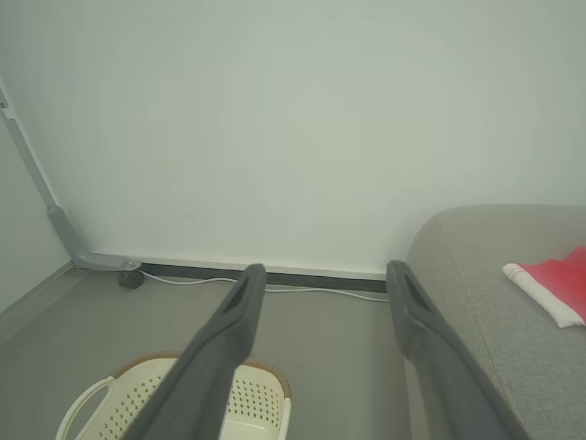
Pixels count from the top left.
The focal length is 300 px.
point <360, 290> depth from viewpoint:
847 mm.
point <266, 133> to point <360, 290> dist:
492 mm.
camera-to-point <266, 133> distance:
703 mm.
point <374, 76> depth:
599 mm.
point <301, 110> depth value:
662 mm.
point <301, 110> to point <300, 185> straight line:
171 mm.
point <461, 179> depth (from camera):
650 mm.
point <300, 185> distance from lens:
746 mm.
